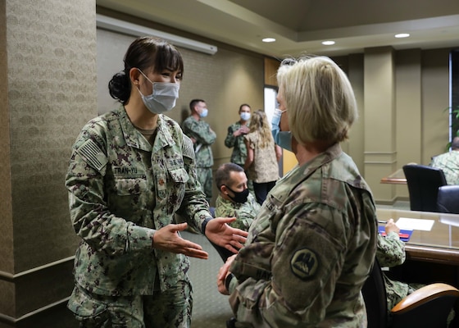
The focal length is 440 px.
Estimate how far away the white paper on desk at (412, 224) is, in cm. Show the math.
Opposite edges: (395, 223), (433, 225)
Actual span ~ 21.1 cm
Span in pixels = sqrt((433 - 395)**2 + (225 - 223)**2) = 38 px
Depth = focal length * actual span / span in pixels = 440 * 21.1 / 38 = 244.3 cm
